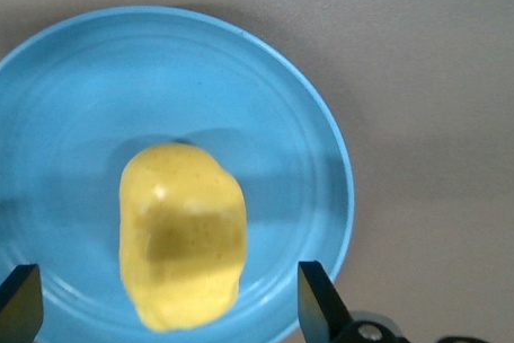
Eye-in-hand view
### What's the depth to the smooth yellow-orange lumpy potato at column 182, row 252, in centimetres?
19.0 cm

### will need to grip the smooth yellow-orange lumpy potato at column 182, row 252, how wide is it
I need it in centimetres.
5.8 cm

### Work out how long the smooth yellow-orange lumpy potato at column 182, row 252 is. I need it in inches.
3.3 in

